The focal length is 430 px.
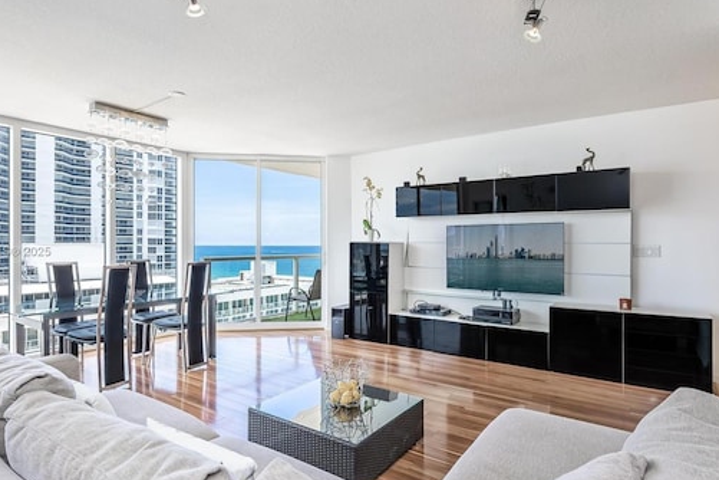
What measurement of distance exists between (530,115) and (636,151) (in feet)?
3.49

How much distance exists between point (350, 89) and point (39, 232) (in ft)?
12.1

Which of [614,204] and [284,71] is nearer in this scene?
[284,71]

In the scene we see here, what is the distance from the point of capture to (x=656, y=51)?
3.08 meters

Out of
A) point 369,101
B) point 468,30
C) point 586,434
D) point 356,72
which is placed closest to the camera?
point 586,434

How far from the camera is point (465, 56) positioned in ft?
9.97

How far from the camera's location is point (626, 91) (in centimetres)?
383

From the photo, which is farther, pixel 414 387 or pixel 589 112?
pixel 589 112

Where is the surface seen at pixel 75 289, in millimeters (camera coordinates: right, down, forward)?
(-2908, 508, 4130)

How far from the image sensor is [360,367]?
260cm

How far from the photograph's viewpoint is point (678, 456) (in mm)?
1071

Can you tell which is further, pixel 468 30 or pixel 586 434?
pixel 468 30

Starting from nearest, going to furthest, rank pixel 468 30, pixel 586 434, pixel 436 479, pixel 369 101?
1. pixel 586 434
2. pixel 436 479
3. pixel 468 30
4. pixel 369 101

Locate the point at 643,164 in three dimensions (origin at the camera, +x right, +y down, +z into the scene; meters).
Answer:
(2.73, -0.72, 4.41)

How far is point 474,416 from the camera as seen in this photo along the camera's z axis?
312cm

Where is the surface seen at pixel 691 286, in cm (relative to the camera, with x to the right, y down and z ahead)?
(305, 44, 422)

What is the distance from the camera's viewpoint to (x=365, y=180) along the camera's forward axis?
6.10 m

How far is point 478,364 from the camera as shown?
4.52 metres

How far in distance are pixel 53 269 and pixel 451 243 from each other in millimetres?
4317

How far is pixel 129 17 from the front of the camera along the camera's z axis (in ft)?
7.73

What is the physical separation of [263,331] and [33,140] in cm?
354

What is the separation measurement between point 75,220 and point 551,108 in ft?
17.2

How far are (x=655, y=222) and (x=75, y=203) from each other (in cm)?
615
